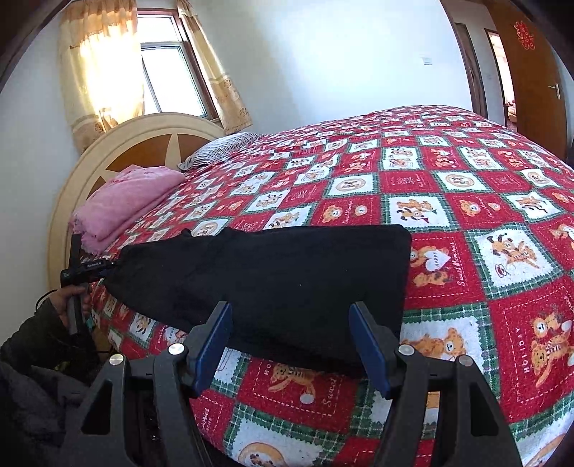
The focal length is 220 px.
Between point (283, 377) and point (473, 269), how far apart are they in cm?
18.3

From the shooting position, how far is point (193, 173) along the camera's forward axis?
1.179 meters

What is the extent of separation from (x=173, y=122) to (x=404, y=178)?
1.627 metres

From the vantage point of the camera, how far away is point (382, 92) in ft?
5.526

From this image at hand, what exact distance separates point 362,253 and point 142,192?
3.100 feet

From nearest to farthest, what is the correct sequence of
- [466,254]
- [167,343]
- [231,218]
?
[466,254]
[167,343]
[231,218]

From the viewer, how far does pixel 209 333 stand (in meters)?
0.085

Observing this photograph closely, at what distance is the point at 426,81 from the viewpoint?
1.406 metres

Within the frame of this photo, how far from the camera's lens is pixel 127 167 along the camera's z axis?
94.8cm

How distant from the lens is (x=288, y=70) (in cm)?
181.9

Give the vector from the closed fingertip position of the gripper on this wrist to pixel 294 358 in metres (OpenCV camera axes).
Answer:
(0.002, 0.046, 0.021)

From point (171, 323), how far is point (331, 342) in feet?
0.643

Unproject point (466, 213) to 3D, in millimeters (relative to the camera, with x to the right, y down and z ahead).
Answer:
(213, -40, 200)

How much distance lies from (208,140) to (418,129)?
1.603 metres

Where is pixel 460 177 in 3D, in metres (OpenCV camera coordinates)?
(0.284, -0.116, 0.273)

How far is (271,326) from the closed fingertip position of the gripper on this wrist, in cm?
4.8

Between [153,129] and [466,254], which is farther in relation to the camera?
[153,129]

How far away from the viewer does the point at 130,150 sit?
3.336 feet

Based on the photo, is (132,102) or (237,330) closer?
(237,330)

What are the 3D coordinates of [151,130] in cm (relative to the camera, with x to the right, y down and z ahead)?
(-93.6, -78.8, 112.3)

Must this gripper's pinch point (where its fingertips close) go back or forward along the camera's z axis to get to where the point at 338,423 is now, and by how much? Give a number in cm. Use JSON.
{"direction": "back", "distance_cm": 2.4}

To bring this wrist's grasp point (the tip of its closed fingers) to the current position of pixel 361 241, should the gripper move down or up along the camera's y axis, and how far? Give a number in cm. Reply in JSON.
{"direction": "up", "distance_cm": 4.2}

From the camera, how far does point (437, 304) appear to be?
0.138 meters

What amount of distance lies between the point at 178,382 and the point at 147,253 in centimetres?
40.5

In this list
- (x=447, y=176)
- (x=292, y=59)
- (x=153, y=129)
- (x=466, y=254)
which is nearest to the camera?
(x=466, y=254)

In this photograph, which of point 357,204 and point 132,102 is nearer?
point 357,204

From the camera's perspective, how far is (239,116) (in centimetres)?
176.1
